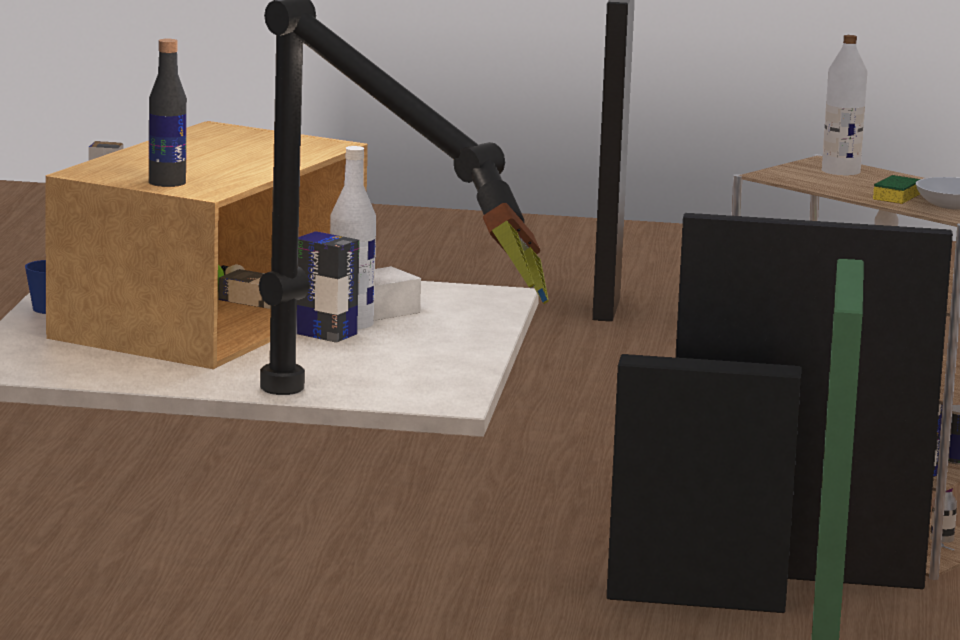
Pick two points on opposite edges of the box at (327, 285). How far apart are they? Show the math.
Actual size: about 17.5 cm
Endpoints: (326, 340), (329, 234)
Apparent size = sqrt((329 - 326)^2 + (340 - 234)^2) = 106 px
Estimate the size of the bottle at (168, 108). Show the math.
Actual size: about 23.4 cm
Endpoints: (168, 39), (168, 186)
Apparent size = 186 - 39 = 147 px
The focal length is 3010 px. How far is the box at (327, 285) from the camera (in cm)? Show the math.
Depth = focal length * actual size / apparent size = 3010 * 17.5 / 106 = 496.9 cm
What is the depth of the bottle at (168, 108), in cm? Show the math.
Depth = focal length * actual size / apparent size = 3010 * 23.4 / 147 = 479.1 cm
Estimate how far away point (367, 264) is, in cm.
500.6
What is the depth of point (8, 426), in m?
7.426
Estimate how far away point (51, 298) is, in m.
4.891
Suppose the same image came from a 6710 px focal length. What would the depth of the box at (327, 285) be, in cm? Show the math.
Depth = focal length * actual size / apparent size = 6710 * 17.5 / 106 = 1107.8 cm
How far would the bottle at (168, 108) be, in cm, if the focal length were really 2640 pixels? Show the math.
Depth = focal length * actual size / apparent size = 2640 * 23.4 / 147 = 420.2 cm
